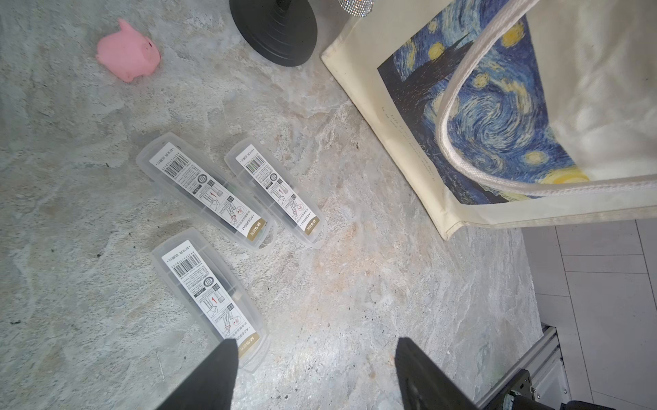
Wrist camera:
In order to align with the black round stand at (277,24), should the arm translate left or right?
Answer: Left
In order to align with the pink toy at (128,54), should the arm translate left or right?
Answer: Left
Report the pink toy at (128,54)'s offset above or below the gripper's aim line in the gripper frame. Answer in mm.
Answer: 114 millimetres up
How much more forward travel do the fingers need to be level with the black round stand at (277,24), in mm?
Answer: 283 millimetres
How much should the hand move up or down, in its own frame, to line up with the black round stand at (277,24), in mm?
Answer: 156 millimetres up
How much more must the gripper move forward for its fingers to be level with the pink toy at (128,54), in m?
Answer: 0.168 metres
